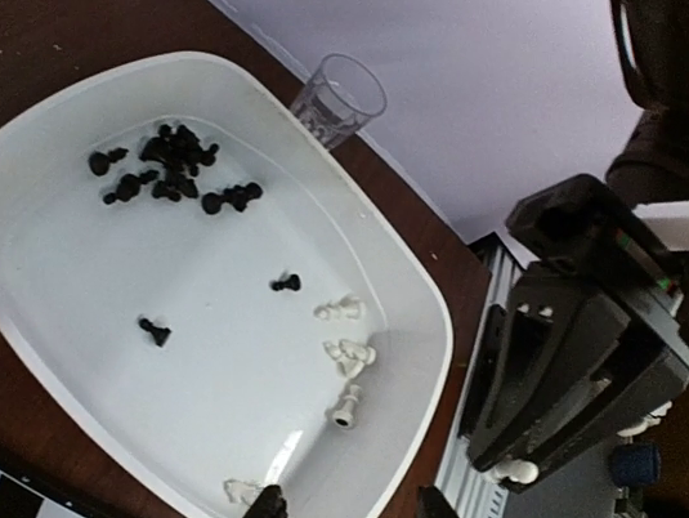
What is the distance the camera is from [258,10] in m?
0.526

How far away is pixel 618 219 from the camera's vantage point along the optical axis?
12.1 cm

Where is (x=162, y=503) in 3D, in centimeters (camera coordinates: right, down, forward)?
(-12.8, 16.9, 25.2)

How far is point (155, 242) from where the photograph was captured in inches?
12.73

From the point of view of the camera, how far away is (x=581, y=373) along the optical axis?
124mm

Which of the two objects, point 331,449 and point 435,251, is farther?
point 435,251

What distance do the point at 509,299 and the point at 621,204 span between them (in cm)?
7.2

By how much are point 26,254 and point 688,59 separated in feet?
1.246

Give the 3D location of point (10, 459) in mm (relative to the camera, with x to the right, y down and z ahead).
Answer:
(-206, 120, 192)

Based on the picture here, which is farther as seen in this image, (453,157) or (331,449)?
(453,157)

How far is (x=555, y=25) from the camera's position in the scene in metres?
0.402

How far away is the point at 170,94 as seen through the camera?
33.4cm

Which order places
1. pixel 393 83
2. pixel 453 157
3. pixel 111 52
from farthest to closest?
pixel 453 157, pixel 393 83, pixel 111 52

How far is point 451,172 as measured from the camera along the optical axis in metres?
0.591

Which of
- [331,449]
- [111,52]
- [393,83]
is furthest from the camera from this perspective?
[393,83]

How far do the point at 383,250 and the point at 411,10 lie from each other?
0.988 feet

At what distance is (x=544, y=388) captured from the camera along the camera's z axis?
5.09 inches

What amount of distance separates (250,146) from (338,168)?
87 mm

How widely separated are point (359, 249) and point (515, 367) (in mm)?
248

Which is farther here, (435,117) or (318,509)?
(435,117)

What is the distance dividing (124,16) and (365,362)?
44.9cm

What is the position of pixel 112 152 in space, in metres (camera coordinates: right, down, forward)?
(-0.192, -0.090, 0.319)

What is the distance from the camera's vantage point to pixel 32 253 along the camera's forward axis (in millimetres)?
259
